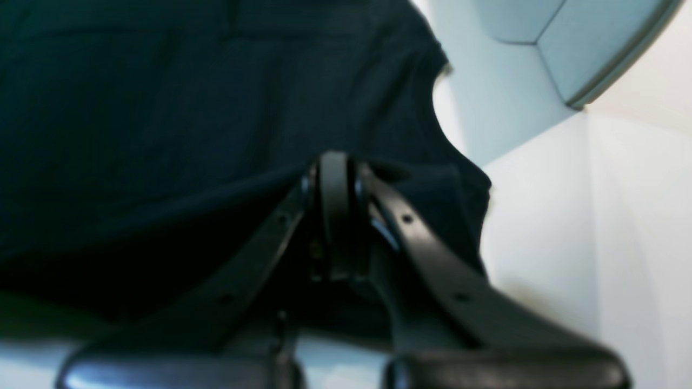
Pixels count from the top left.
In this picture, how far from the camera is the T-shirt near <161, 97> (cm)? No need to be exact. It's 27 centimetres away.
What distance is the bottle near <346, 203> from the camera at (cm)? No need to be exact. I don't see any bottle in this image.
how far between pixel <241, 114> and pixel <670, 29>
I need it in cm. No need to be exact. Approximately 60 centimetres.
